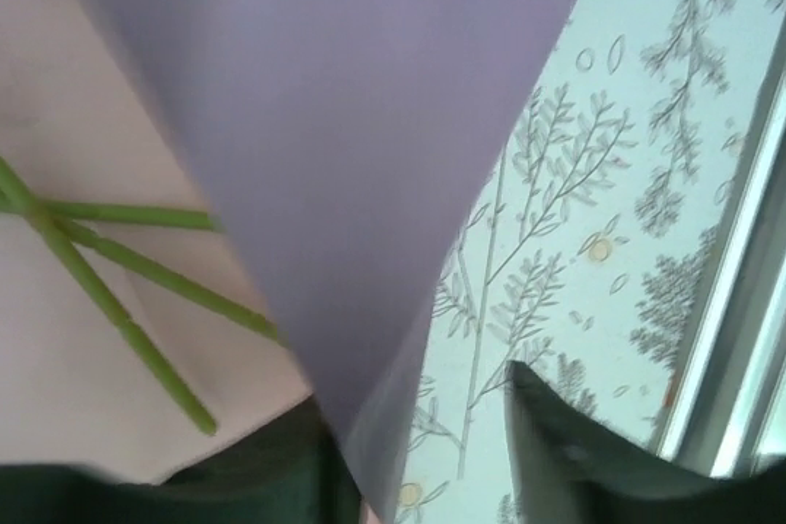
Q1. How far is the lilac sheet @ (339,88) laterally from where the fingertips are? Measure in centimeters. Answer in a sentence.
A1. The horizontal offset in the image from the tool tip to the lilac sheet @ (339,88) is 2.9 centimeters left.

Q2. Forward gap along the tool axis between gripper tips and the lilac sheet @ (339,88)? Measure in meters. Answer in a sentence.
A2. The lilac sheet @ (339,88) lies ahead of the gripper tips, along the gripper axis, by 0.067 meters.

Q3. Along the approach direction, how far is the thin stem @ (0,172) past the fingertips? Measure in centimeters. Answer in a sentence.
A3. Only counting the approach direction, the thin stem @ (0,172) is forward of the fingertip plane by 3.9 centimeters.

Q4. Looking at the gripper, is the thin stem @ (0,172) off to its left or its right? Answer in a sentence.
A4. The thin stem @ (0,172) lies to the gripper's left.

